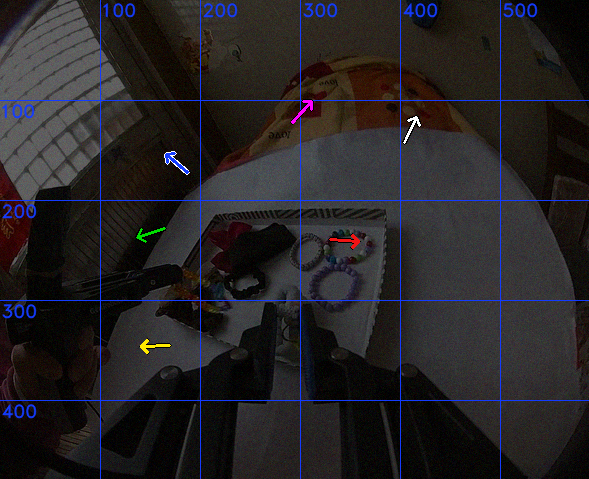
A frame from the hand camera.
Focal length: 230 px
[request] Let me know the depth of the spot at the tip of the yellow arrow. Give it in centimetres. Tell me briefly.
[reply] 34.2cm or so.
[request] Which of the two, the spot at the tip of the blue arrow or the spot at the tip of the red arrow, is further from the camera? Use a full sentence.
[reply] The spot at the tip of the blue arrow, it's more distant.
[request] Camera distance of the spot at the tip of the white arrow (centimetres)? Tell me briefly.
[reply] 34.7cm from the camera.
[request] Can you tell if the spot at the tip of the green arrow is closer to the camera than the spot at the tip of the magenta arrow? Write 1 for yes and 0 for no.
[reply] 0
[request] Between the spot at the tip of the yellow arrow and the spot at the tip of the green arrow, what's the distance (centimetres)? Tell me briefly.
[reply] My estimate is 36.9cm.
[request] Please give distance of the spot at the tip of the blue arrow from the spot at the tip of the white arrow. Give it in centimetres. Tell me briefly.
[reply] Roughly 74.2cm in a straight line.
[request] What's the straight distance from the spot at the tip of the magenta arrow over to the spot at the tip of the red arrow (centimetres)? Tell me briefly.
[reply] They're about 42.9cm apart.
